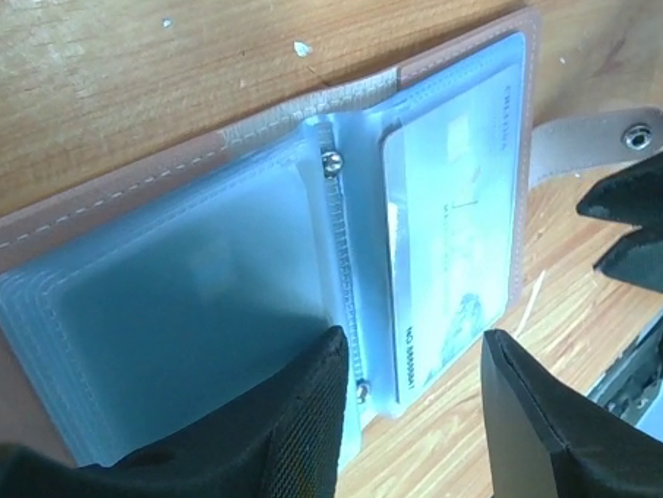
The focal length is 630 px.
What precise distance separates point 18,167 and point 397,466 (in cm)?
16.5

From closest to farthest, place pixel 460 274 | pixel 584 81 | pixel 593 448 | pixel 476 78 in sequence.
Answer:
pixel 593 448
pixel 476 78
pixel 460 274
pixel 584 81

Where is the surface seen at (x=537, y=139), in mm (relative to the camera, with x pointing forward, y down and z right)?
(198, -35, 67)

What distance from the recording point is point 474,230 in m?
0.172

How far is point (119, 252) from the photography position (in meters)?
0.104

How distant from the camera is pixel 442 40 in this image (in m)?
0.152

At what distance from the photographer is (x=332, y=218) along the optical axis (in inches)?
5.36

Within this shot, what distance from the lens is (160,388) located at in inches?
4.60

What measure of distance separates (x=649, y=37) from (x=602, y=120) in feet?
0.222

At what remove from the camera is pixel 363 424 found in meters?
0.184

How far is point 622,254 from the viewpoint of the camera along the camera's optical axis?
149mm

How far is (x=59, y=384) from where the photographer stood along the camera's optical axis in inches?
4.19

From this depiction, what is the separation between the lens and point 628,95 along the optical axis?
0.239 metres

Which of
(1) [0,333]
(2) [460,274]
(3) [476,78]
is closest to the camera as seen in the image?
(1) [0,333]

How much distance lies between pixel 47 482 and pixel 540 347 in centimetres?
26.2

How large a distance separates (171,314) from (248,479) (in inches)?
2.07

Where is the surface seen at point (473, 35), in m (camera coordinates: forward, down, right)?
(0.157, -0.054, 0.036)

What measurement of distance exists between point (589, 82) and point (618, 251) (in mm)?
86

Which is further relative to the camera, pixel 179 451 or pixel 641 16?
pixel 641 16

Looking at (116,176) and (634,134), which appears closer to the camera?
(116,176)

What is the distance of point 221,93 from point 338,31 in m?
0.029

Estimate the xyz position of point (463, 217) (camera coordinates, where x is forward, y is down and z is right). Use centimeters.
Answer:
(16.4, -0.8, 3.5)

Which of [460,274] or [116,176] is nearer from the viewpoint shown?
[116,176]
